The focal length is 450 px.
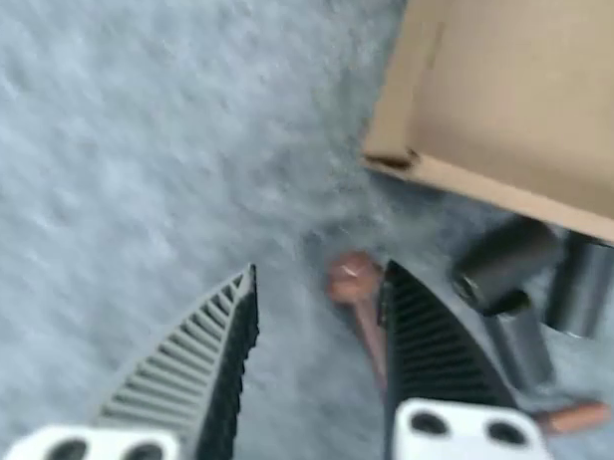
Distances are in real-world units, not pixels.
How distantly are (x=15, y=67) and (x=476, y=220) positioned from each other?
0.496ft

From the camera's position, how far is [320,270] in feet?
0.49

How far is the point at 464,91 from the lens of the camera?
0.508 feet

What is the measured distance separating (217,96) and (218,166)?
0.02 meters

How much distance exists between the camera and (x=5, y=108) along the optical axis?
0.13m

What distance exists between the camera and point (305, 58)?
0.459 feet

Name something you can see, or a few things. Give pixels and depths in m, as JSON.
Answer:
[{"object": "box wall", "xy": [507, 90], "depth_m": 0.157}]

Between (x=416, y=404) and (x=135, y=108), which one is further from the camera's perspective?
(x=135, y=108)

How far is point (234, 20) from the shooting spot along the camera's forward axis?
136 mm

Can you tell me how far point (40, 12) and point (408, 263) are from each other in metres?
0.14

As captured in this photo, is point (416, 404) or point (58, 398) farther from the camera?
point (58, 398)

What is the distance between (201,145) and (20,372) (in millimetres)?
91

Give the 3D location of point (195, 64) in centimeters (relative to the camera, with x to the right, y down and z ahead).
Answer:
(-3.4, -5.0, 13.7)

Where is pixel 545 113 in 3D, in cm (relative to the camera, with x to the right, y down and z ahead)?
(8.4, -4.1, 16.0)

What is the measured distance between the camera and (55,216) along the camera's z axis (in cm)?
13.9

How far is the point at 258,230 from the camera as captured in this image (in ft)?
0.48

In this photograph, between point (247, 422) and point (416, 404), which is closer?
point (416, 404)

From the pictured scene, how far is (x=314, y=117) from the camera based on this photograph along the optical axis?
14.3cm
